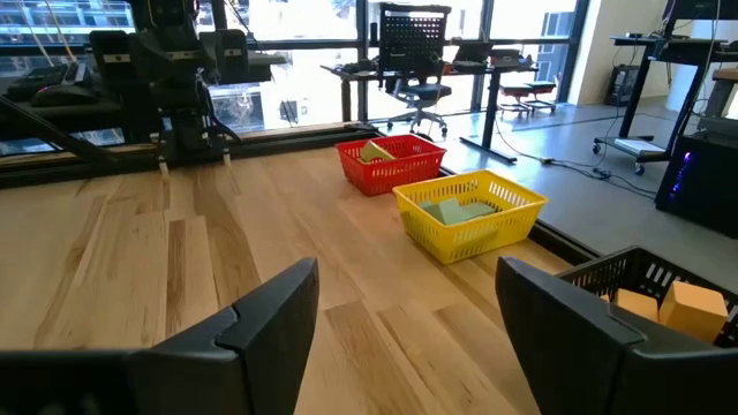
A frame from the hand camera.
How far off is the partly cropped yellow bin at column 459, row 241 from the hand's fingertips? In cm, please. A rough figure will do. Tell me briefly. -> About 30cm straight-line.
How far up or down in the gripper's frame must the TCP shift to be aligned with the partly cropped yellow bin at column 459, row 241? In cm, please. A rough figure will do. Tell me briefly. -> It's 12cm down in the gripper's frame.
